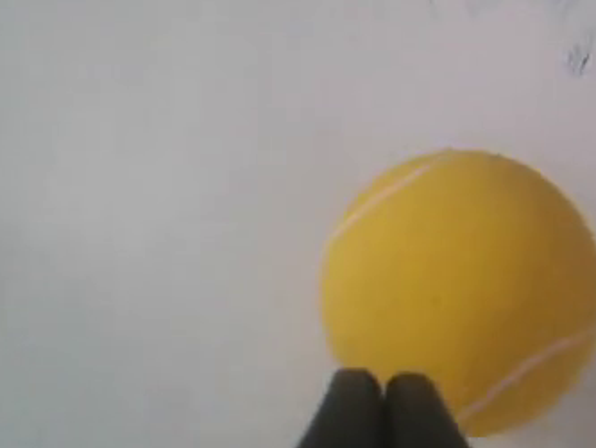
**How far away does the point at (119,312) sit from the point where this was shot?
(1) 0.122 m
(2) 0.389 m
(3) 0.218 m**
3

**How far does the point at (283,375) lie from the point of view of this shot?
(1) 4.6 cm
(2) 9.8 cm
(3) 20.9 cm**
3

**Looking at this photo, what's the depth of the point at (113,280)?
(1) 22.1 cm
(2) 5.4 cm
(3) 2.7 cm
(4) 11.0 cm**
1

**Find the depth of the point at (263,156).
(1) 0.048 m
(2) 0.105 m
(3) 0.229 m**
3

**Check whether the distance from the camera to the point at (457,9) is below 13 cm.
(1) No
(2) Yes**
1

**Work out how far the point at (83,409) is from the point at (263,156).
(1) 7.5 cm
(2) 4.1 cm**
1

